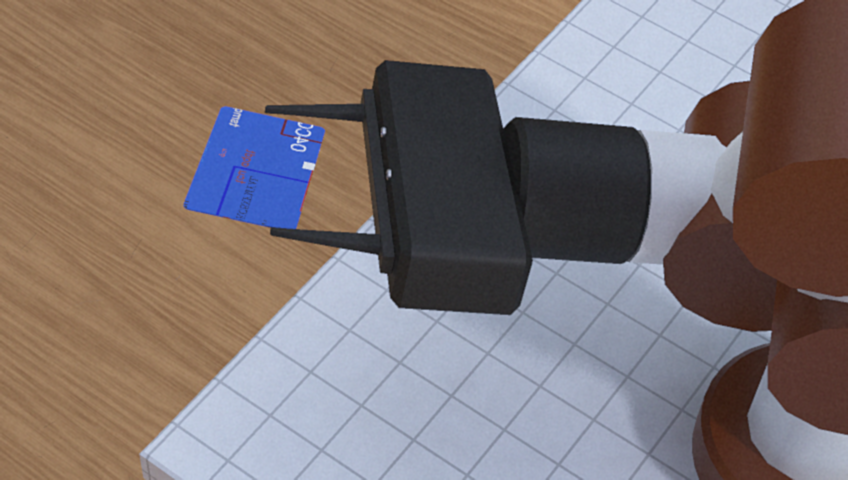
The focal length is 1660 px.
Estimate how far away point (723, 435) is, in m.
0.877
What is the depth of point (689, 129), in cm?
87.4
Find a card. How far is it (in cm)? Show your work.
Location: (255, 169)
Edge pixels: (202, 157), (310, 180)
Size in the image = √((310 - 202)² + (180 - 157)²) = 110 px
Actual size ≈ 5.4 cm
Distance from the camera = focal length × actual size / size in the image = 1660 × 5.4 / 110 = 81.5 cm
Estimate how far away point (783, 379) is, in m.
0.771
